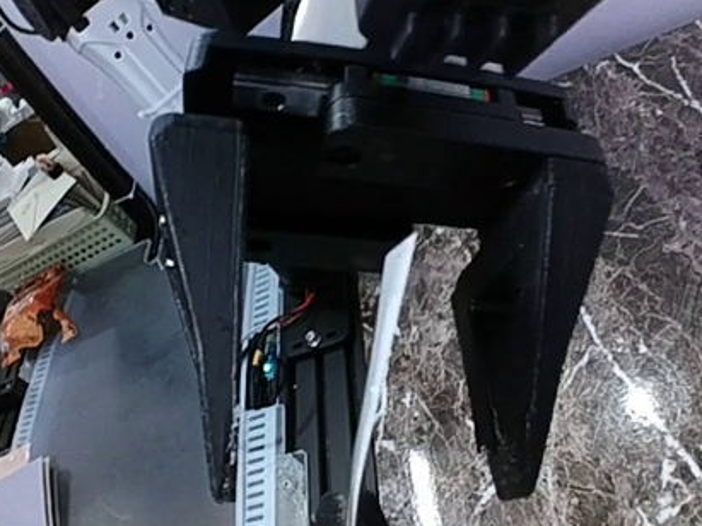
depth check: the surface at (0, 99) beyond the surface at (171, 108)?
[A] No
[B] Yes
B
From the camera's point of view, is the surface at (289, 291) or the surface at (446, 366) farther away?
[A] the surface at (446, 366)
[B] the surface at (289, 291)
B
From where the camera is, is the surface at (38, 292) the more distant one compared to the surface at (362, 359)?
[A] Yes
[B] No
A
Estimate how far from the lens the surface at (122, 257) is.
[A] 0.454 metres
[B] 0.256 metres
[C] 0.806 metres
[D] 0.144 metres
C
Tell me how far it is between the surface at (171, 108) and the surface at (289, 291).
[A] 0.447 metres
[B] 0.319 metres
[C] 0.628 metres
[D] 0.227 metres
D
